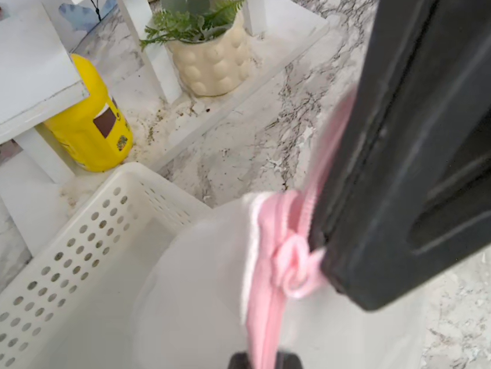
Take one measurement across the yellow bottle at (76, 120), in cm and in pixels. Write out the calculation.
Actual size ≈ 6.8 cm
Edge pixels: (53, 134), (112, 99)
Apparent size = sqrt((112 - 53)^2 + (134 - 99)^2) = 69 px
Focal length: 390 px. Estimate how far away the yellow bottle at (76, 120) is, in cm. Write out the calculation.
Depth = focal length * actual size / apparent size = 390 * 6.8 / 69 = 38.4 cm
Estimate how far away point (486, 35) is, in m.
0.062
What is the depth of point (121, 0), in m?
0.404
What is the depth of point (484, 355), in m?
0.328
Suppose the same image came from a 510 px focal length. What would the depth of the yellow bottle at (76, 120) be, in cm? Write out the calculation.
Depth = focal length * actual size / apparent size = 510 * 6.8 / 69 = 50.3 cm
